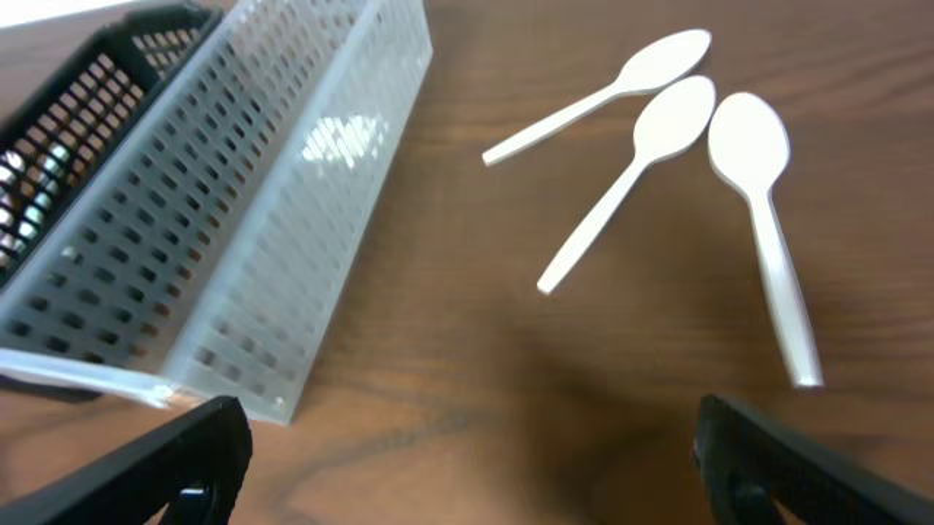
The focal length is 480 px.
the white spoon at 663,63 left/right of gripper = right
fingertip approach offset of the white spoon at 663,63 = 27.7 cm
